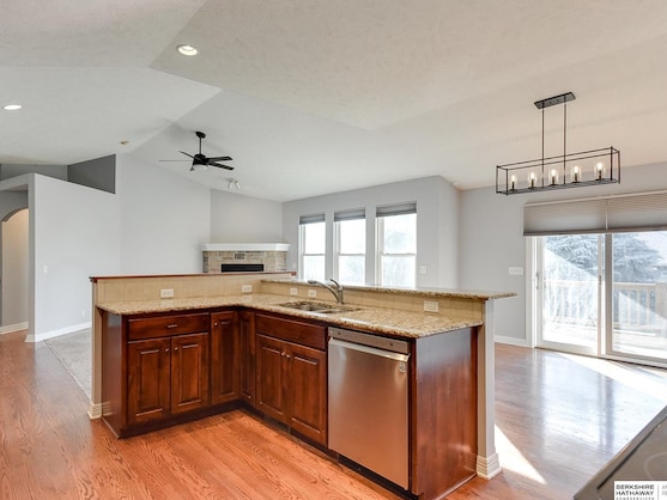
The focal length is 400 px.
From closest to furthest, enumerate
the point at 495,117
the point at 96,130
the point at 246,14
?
the point at 246,14
the point at 495,117
the point at 96,130

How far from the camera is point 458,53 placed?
107 inches

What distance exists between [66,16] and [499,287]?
5.98 metres

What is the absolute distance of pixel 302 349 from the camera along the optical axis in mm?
2739

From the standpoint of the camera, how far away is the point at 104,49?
2.62m

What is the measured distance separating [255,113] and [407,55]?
260cm

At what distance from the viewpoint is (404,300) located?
290 cm

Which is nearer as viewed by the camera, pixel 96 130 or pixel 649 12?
pixel 649 12

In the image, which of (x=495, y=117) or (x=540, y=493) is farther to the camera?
(x=495, y=117)

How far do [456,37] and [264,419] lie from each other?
304 cm

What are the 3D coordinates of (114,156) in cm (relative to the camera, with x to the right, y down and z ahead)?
(-391, -168, 704)

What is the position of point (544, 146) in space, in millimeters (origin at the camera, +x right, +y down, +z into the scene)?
(2372, -1169, 4654)

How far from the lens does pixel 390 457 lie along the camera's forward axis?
218cm

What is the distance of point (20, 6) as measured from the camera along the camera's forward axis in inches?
72.9

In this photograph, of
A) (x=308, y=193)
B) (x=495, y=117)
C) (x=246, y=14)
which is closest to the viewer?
(x=246, y=14)

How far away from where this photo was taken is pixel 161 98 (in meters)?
4.61

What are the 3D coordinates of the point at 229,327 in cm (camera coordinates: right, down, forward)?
(-85, 63, 328)

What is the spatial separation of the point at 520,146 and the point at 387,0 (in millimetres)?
3279

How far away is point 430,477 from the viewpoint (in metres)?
2.16

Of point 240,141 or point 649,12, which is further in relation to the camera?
point 240,141

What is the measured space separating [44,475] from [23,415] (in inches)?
47.8

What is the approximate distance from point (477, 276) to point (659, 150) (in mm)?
2721

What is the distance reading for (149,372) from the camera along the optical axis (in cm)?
285
